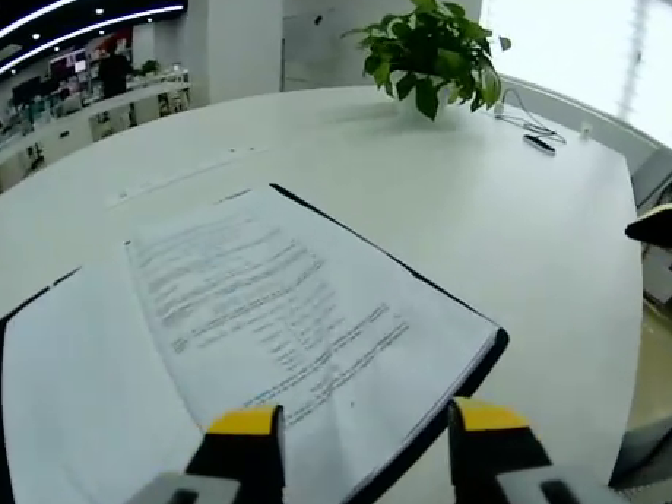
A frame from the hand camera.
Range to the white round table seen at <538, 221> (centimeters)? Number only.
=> 33.9
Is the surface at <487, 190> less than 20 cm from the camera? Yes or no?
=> No
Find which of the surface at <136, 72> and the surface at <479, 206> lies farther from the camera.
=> surface at <136, 72>
